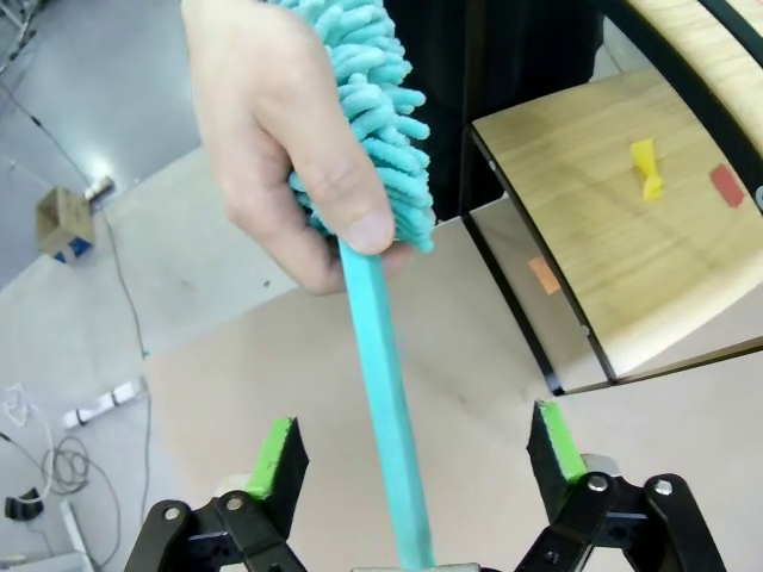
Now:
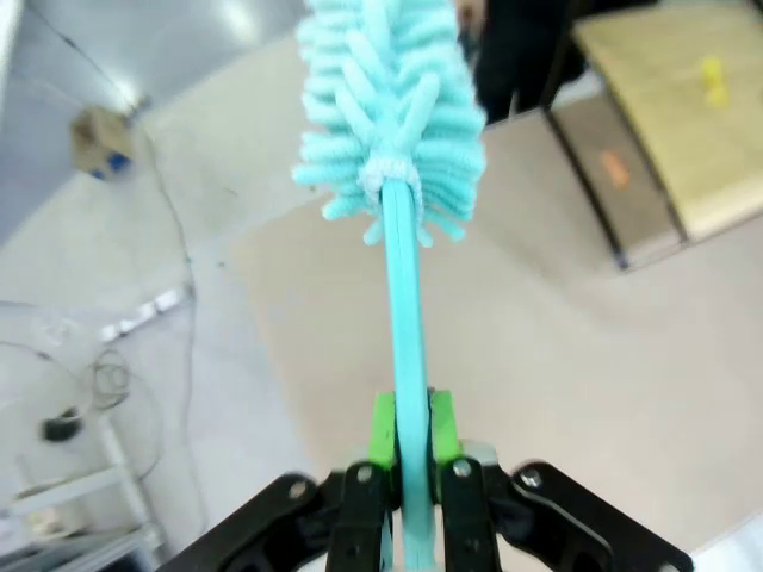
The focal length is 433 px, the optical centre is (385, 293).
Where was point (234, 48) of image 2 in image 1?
[198, 138]
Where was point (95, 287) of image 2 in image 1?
[56, 372]
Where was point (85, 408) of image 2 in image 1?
[45, 492]
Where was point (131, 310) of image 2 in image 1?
[90, 399]
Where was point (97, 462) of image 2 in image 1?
[58, 545]
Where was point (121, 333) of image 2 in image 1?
[80, 421]
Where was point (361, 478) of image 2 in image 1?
on the gripper
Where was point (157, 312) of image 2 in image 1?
[115, 404]
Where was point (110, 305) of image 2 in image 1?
[70, 392]
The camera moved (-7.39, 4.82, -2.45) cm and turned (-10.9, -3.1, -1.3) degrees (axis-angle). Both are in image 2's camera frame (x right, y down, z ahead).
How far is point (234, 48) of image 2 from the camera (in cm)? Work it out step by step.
Match in image 1: (198, 138)
Lens distortion: too large to triangulate
Estimated depth ≈ 155.5 cm
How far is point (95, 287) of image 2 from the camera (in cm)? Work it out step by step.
Match in image 1: (56, 372)
Lens distortion: too large to triangulate
Estimated depth ≈ 160.1 cm
